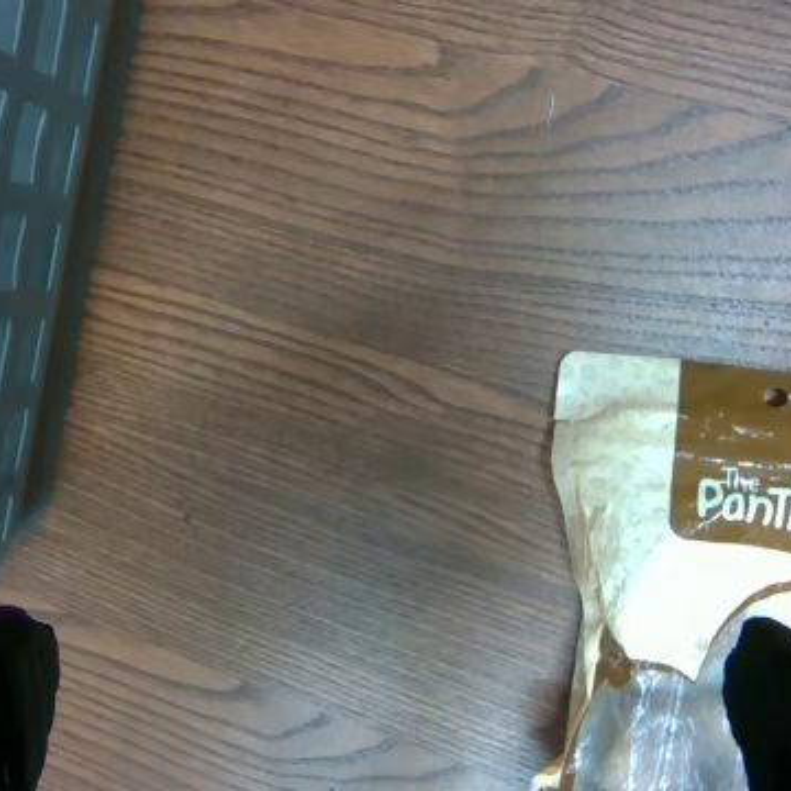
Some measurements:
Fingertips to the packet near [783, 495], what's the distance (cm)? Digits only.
20.5
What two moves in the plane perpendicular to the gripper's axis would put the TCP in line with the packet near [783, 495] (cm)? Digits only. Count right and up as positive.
13.9, -6.7
